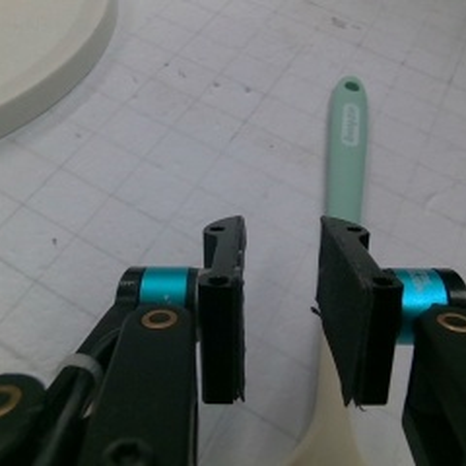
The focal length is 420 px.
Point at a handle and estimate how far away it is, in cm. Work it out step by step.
Pixel: (348, 146)
Edges: (326, 148), (366, 150)
Size in pixels = sqrt((366 - 326)^2 + (150 - 148)^2) = 40 px
True size: about 1.6 cm
Distance from the camera = focal length * true size / size in pixels = 420 * 1.6 / 40 = 16.8 cm
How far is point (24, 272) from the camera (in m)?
0.136
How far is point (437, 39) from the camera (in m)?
0.221
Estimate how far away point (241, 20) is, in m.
0.213
